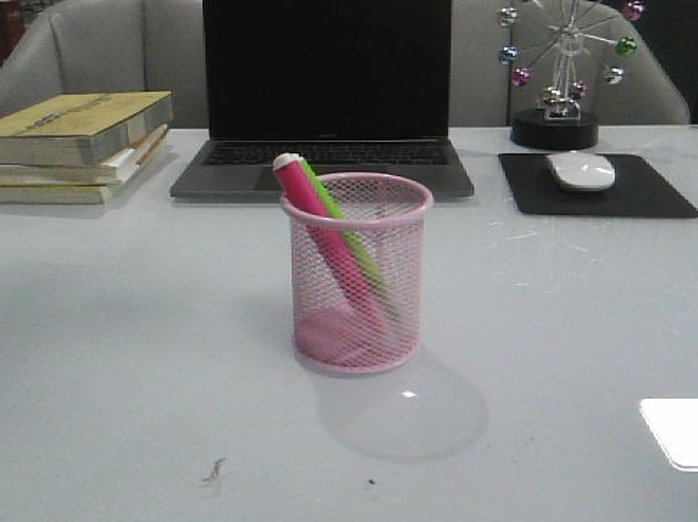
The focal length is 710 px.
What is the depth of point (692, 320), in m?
0.484
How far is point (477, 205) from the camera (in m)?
0.697
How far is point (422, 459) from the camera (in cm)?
35.6
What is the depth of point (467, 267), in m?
0.564
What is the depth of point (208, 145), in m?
0.889
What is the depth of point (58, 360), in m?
0.443
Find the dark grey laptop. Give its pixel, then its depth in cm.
(349, 68), 86.6 cm
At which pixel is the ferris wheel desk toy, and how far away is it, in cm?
(557, 121), 87.8 cm
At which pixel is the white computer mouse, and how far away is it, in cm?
(580, 171), 70.5 cm
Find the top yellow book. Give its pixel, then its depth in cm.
(79, 135), 68.0 cm
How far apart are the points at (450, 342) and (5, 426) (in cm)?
26.5
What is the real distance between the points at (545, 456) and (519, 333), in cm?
12.5
